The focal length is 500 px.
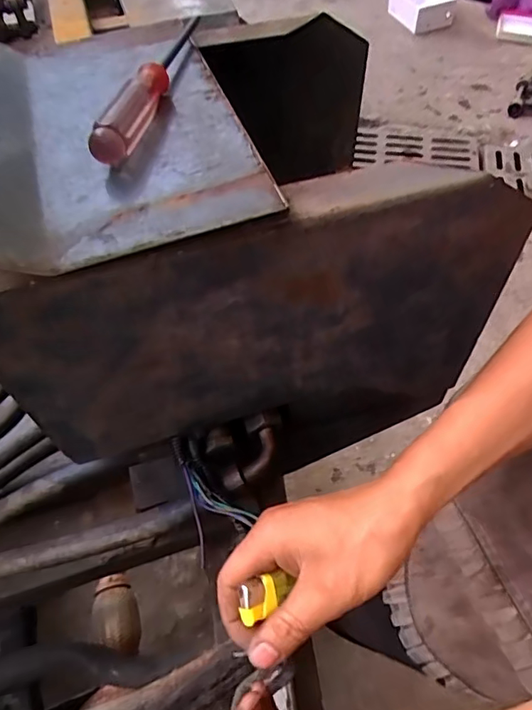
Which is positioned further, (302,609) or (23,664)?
(23,664)

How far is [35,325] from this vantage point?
259 millimetres

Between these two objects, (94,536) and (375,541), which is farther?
(94,536)

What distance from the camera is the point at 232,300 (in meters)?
0.29

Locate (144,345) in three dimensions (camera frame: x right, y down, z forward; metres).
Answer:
(-0.073, -0.006, 0.298)

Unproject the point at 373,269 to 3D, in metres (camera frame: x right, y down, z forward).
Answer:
(0.067, -0.054, 0.309)

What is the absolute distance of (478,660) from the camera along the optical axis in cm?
46.6

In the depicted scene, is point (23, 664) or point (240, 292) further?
point (23, 664)

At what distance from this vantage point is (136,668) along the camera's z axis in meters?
0.65

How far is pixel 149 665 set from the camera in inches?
26.00

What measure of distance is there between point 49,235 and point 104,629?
76.1 cm

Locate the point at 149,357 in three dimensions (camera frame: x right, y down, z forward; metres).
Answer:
(-0.073, 0.002, 0.310)

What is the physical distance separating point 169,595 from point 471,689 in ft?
2.75

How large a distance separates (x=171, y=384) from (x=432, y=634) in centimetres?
38.4

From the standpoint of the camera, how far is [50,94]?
346 mm

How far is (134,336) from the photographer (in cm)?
28.9

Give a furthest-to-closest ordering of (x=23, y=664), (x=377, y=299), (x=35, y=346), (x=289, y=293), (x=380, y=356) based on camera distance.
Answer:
1. (x=23, y=664)
2. (x=380, y=356)
3. (x=377, y=299)
4. (x=289, y=293)
5. (x=35, y=346)

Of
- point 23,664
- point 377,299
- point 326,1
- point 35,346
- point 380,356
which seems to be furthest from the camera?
point 326,1

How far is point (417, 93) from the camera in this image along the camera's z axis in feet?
7.75

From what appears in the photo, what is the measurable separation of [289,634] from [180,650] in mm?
1025

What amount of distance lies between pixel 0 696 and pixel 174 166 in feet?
2.38

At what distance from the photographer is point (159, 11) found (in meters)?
1.26

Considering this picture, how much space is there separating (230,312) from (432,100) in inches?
97.32
